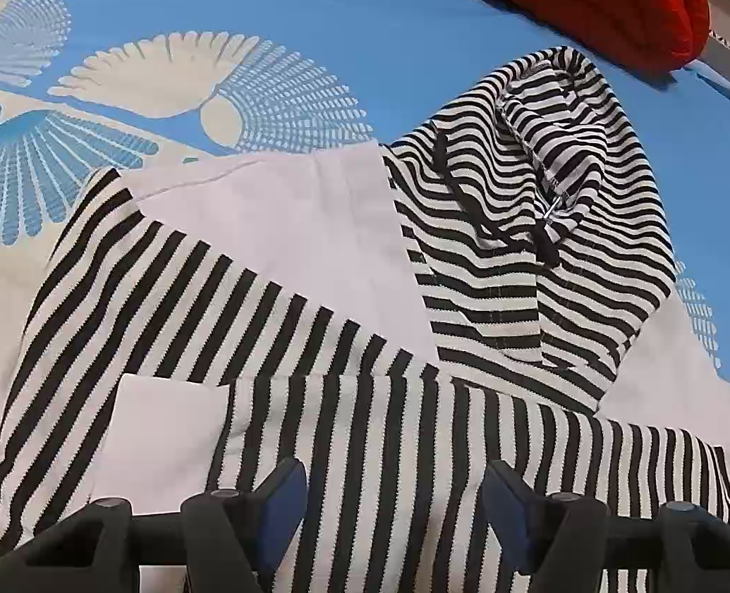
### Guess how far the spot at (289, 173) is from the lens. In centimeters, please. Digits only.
32.3

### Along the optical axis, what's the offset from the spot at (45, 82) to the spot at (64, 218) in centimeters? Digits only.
-6.0

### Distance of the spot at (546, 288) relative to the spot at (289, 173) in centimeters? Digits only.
17.9

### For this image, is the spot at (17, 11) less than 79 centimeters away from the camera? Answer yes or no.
yes

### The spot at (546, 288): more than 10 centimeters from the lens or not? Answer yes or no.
yes

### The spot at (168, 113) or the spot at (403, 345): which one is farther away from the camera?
spot at (168, 113)

